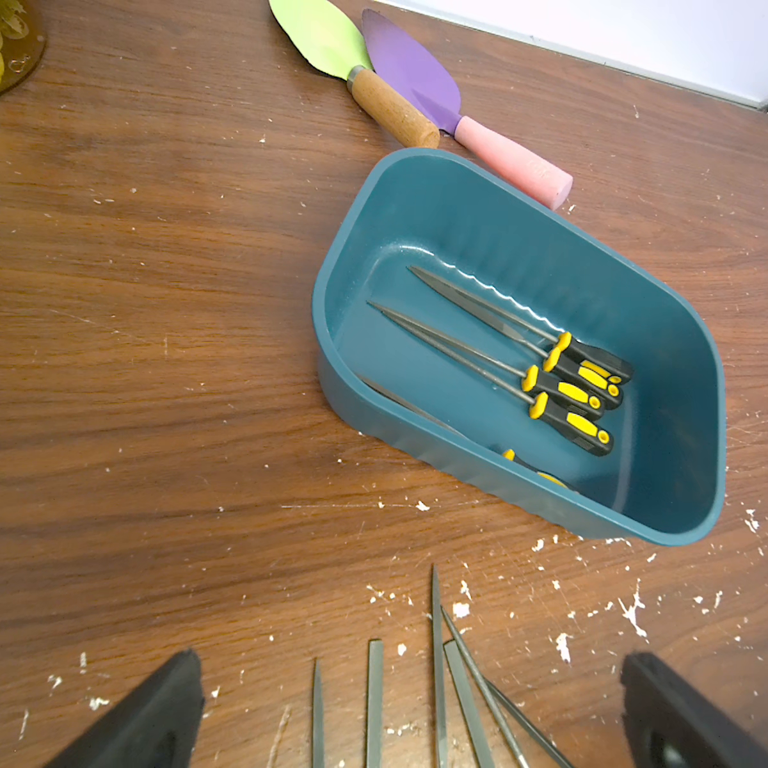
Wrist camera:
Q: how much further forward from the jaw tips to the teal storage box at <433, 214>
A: Roughly 23.4 cm.
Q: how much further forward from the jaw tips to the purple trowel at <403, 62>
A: Roughly 37.9 cm.
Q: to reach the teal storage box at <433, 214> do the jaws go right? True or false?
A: True
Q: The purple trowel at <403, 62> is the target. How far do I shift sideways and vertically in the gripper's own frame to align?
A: Left by 0.2 cm and up by 17.2 cm.
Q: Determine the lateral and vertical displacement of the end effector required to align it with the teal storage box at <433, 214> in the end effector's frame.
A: Right by 1.8 cm and up by 7.2 cm.
